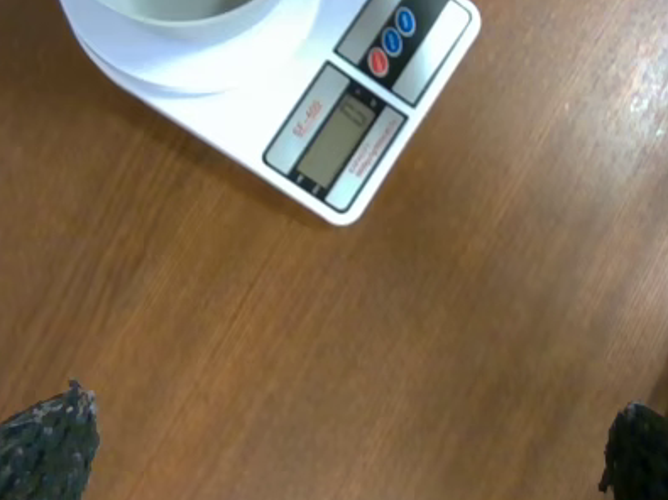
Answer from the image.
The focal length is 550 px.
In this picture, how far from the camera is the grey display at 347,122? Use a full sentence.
The estimated depth of the grey display at 347,122 from the camera is 12.0 inches.
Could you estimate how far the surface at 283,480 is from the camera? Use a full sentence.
The surface at 283,480 is at a depth of 12.2 inches.
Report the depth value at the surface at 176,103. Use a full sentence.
The surface at 176,103 sits 11.8 inches from the camera.
